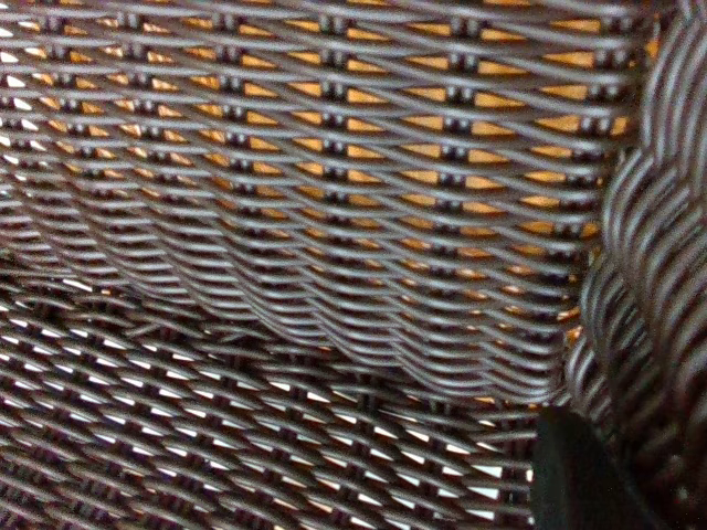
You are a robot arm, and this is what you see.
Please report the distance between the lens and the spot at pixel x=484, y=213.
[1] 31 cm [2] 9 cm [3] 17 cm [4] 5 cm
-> 3
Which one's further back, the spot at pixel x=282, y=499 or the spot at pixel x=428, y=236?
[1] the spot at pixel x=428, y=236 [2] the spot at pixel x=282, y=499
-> 2
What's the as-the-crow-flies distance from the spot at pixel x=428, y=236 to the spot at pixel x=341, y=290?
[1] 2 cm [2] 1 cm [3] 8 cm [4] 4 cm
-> 4
